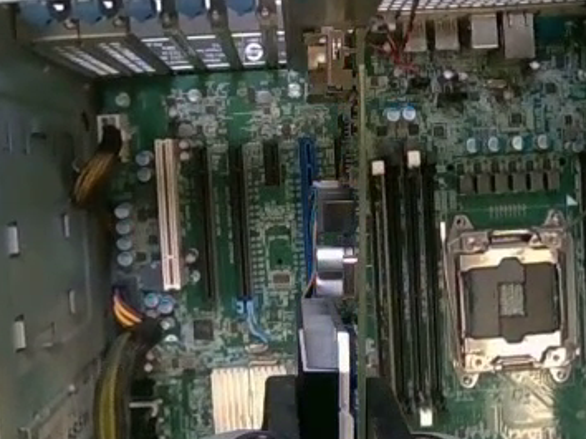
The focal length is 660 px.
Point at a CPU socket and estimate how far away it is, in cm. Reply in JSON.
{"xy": [510, 280], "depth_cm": 38.1}
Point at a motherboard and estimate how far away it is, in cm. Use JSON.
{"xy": [500, 154], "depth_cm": 37.9}
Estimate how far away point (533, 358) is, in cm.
38.3
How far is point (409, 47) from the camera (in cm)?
36.5
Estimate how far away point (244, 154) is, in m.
0.379
